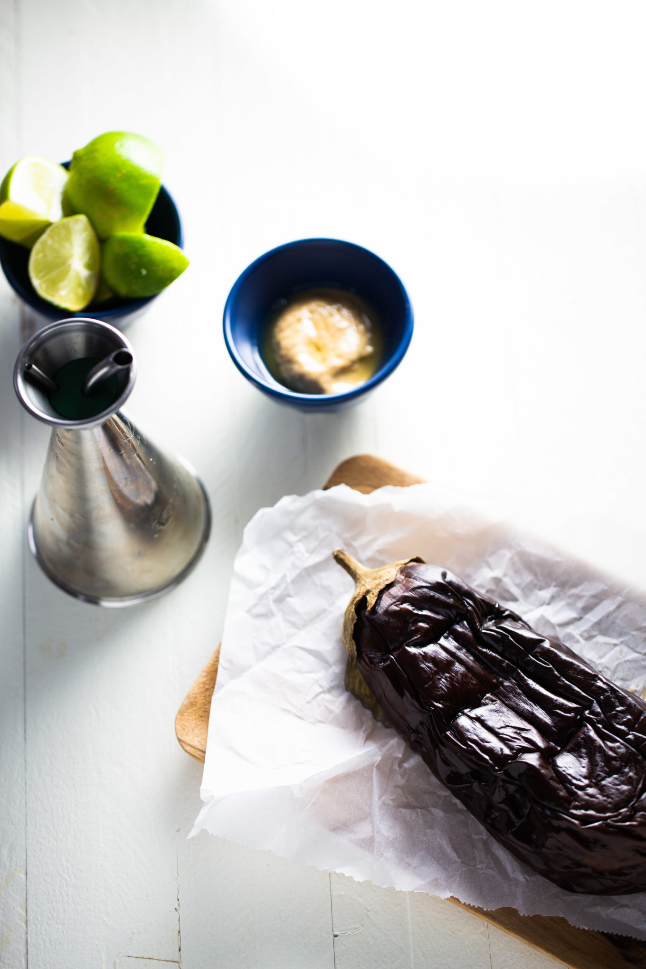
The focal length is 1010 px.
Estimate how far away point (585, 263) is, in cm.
51.0
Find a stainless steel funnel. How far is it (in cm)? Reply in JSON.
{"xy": [107, 483], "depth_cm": 40.9}
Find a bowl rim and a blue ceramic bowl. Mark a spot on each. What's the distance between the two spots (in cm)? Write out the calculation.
Bowl rim: pixel (279, 386), depth: about 46.8 cm
Blue ceramic bowl: pixel (305, 276), depth: about 48.1 cm
Gap in the image plane: about 5.5 cm
Depth gap = 48.1 - 46.8 = 1.3 cm
Total distance = sqrt(gap in the image plane^2 + depth gap^2) = sqrt(5.5^2 + 1.3^2) = 5.7 cm
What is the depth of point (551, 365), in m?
0.50
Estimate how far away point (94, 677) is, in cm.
46.5
